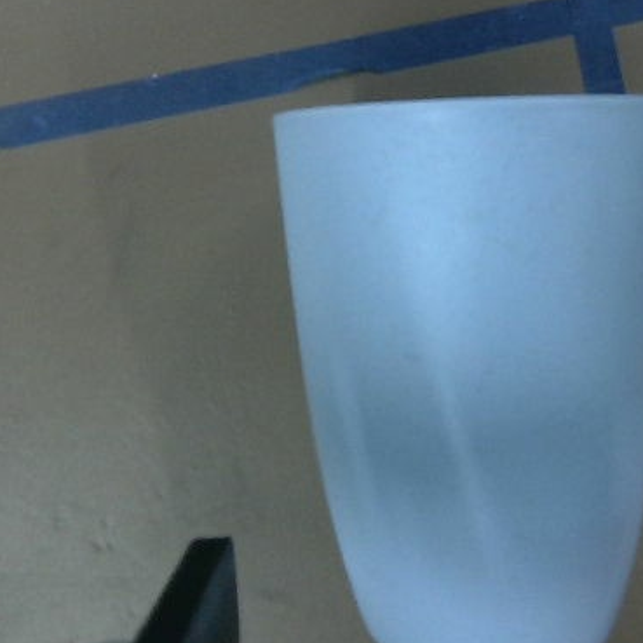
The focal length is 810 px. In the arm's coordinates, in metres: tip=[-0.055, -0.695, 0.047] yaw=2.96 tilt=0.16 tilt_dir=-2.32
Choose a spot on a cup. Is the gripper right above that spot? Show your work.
Cup: at (480, 244)
Going straight down, the gripper lands at: (477, 552)
Gap right in the picture ≈ -0.004 m
Gap up in the picture ≈ 0.059 m
Picture right, in the arm's axes = (cos(yaw), sin(yaw)) = (cos(2.96), sin(2.96)) = (-0.984, 0.181)
Picture up, in the arm's axes = (-sin(yaw), cos(yaw)) = (-0.181, -0.984)
Move = gap right × picture right + gap up × picture up = -0.004 × (-0.984, 0.181) + 0.059 × (-0.181, -0.984) = (-0.007, -0.059) m
New position = tip + move = (-0.055, -0.695) + (-0.007, -0.059) = (-0.062, -0.754) m
Distance to move = √((-0.007)² + (-0.059)²) = 0.059 m
Lined up (within 0.02 m)? 0.059 ≥ 0.02, so no
